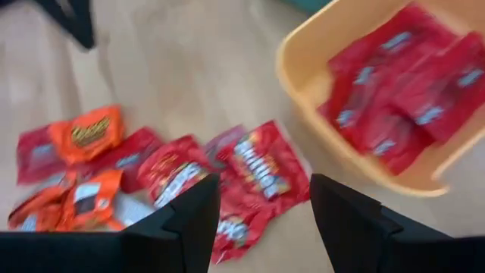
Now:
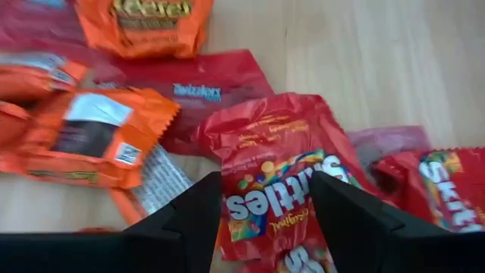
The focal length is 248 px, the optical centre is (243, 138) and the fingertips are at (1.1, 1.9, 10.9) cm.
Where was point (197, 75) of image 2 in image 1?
[126, 151]
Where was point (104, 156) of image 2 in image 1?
[94, 209]
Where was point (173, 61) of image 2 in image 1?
[113, 149]
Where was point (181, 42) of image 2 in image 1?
[111, 140]
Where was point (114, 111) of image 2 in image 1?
[93, 187]
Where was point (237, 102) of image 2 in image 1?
[147, 156]
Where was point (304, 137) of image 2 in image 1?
[176, 161]
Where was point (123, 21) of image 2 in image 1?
[80, 144]
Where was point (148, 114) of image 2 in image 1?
[108, 182]
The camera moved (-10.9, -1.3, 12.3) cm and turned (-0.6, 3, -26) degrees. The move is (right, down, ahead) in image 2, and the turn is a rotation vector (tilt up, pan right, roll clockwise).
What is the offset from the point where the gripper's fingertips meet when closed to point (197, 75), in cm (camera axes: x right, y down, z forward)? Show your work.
Same point in image 1: (126, 151)
Lens distortion: small
Without the rotation = (126, 151) rotated by (0.6, -3, 26) degrees = (117, 92)
Shift in x = 117 − 197 = -80 px
Pixels from centre = 117 − 243 = -126 px
Depth = (focal length × move right − pixels from centre × move ahead) / shift = (248 × (-10.9) − (-126) × 12.3) / (-80) = (-2703.2 − (-1549.8)) / (-80) = -1153.4 / (-80) = 14.4 cm
Right of the camera = (x − centre x) × depth / focal length = (197 − 243) × 14.4 / 248 = -2.7 cm
Down from the camera = (y − centre y) × depth / focal length = (75 − 138) × 14.4 / 248 = -3.7 cm
Offset = (right, down, depth) − fingertips = (-2.7, -3.7, 14.4) − (1.1, 1.9, 10.9) = (-3.8, -5.6, 3.5) cm
Between the fingers? no
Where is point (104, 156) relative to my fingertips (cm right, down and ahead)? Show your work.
Same point in image 1: (94, 209)
Lens distortion: small
Without the rotation = (94, 209) rotated by (0.6, -3, 26) degrees = (60, 131)
Shift in x = 60 − 104 = -44 px
Pixels from centre = 60 − 243 = -183 px
Depth = (focal length × move right − pixels from centre × move ahead) / shift = (248 × (-10.9) − (-183) × 12.3) / (-44) = (-2703.2 − (-2250.9)) / (-44) = -452.3 / (-44) = 10.3 cm
Right of the camera = (x − centre x) × depth / focal length = (104 − 243) × 10.3 / 248 = -5.8 cm
Down from the camera = (y − centre y) × depth / focal length = (156 − 138) × 10.3 / 248 = 0.7 cm
Offset = (right, down, depth) − fingertips = (-5.8, 0.7, 10.3) − (1.1, 1.9, 10.9) = (-6.9, -1.2, -0.6) cm
Between the fingers? no
